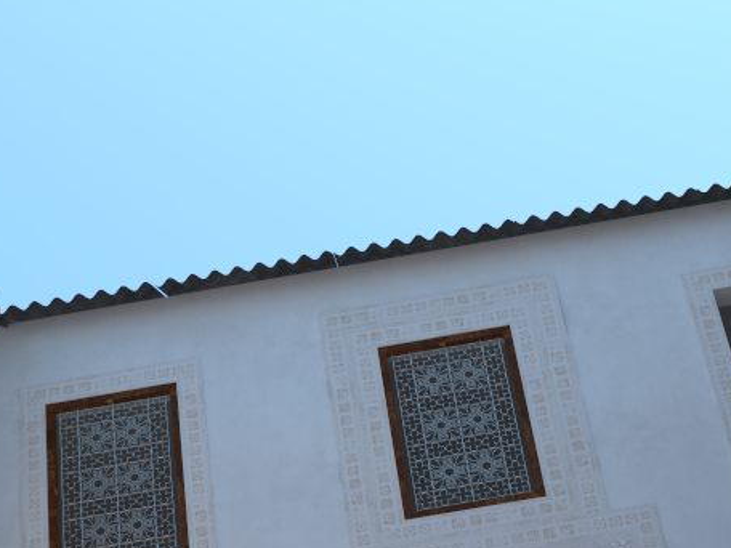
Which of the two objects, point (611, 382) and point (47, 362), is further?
point (47, 362)

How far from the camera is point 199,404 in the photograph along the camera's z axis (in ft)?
22.3

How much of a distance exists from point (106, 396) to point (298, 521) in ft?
4.01

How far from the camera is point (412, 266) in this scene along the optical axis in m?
7.17

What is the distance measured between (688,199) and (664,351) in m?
0.95

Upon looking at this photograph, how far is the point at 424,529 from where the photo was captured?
6.21 metres

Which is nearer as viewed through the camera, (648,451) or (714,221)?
(648,451)

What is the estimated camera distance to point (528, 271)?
23.2ft

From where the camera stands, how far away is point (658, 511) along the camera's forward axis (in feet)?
20.1

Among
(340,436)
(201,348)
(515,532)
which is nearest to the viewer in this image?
(515,532)

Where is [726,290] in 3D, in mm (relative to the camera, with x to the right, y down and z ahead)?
(1744, 76, 6880)

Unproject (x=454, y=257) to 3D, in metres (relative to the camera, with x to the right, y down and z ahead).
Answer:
(0.44, -0.08, 7.18)

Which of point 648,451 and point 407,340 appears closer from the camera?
point 648,451

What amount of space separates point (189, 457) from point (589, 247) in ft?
7.29

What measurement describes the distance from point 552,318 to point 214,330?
5.44ft

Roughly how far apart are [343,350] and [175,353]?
835 mm

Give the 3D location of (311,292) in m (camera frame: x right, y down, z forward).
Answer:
(-0.27, 0.09, 7.15)

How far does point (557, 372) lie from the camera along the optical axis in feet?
21.8

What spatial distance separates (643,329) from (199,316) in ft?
7.15

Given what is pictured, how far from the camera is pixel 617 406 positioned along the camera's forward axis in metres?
6.51

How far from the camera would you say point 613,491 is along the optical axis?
20.4ft

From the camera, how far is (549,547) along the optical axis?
19.9 feet

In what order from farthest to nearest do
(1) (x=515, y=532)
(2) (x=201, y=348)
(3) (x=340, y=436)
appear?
(2) (x=201, y=348) → (3) (x=340, y=436) → (1) (x=515, y=532)
